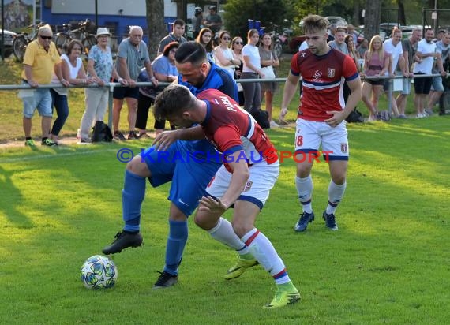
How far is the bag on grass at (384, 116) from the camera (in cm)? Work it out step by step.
Edge pixels: (376, 118), (390, 118)
Actual size ≈ 30.0 cm
Size in the image = 390 − 376 = 14 px
Focal length ≈ 830 px
Depth = focal length × actual size ÷ size in the image = 830 × 30.0 ÷ 14 = 1778.6 cm
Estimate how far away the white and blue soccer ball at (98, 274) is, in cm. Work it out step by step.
Edge pixels: (80, 271), (117, 271)
Actual size ≈ 27.9 cm
Size in the image = 117 − 80 = 37 px
Depth = focal length × actual size ÷ size in the image = 830 × 27.9 ÷ 37 = 625.9 cm
